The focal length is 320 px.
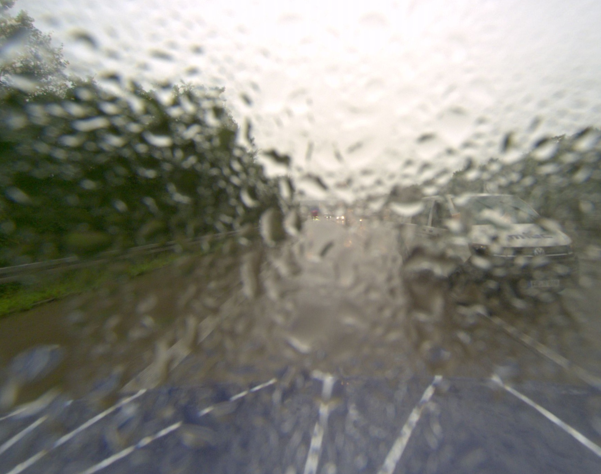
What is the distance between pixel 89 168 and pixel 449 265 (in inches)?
700

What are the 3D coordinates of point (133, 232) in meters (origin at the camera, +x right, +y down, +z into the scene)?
(-8.13, -0.28, 16.65)

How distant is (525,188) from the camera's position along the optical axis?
178ft

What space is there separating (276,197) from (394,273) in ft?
171

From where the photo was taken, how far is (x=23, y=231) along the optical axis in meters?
11.0

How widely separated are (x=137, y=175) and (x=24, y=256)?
30.4 feet

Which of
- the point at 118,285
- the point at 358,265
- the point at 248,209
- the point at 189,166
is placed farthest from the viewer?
the point at 248,209

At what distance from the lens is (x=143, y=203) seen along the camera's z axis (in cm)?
1937

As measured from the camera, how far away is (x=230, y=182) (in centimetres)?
3102

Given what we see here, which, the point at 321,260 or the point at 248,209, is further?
the point at 248,209

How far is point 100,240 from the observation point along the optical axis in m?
14.5

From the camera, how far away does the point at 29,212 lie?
1076 centimetres

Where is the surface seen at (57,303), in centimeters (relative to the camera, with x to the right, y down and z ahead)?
(-473, 129, 688)

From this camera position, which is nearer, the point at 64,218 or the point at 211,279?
the point at 211,279

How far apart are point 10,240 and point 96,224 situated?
12.2ft

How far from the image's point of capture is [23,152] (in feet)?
34.3

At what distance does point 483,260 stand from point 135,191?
1583 cm

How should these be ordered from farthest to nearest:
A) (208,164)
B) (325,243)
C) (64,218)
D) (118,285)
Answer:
(208,164)
(325,243)
(64,218)
(118,285)

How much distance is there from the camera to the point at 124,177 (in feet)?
57.1

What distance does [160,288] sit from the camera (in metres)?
8.29

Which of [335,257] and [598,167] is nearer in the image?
[335,257]

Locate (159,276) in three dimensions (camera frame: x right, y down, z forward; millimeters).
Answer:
(-4318, 1194, 10437)

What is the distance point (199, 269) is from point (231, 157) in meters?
17.7
